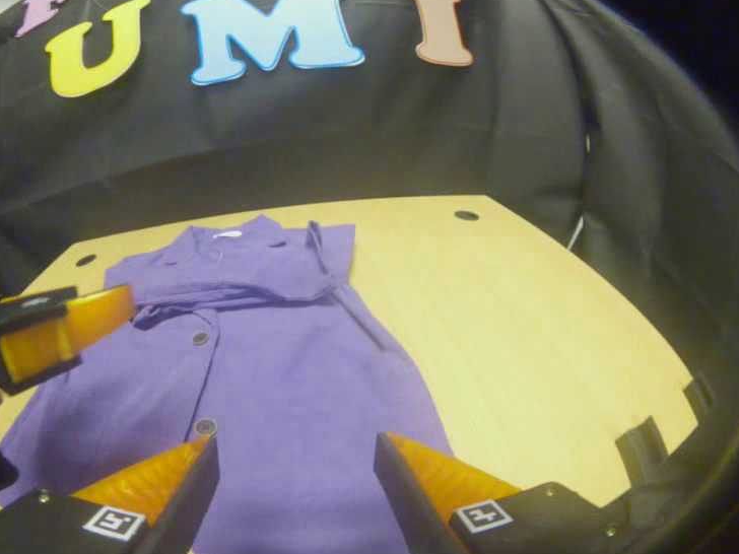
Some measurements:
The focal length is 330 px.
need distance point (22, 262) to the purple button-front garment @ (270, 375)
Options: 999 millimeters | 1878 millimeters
999 millimeters
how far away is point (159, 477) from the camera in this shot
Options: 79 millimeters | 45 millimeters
79 millimeters
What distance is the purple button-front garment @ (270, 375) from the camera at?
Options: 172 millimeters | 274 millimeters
274 millimeters
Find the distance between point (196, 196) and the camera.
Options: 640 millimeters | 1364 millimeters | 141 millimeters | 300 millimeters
640 millimeters
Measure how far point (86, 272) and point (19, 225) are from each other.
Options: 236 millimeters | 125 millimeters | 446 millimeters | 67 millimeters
446 millimeters
